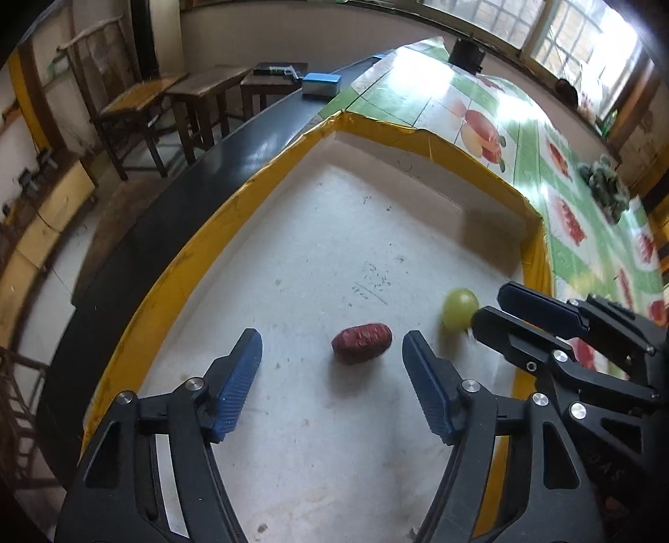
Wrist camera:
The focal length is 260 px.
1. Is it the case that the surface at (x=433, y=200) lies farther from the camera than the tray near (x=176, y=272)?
Yes
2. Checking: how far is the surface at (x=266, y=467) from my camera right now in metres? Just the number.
0.098
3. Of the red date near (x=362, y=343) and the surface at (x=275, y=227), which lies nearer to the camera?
red date near (x=362, y=343)
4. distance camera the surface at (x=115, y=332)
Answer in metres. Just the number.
0.113
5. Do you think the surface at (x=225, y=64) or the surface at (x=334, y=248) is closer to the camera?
surface at (x=334, y=248)
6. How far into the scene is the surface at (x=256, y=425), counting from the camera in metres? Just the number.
0.107
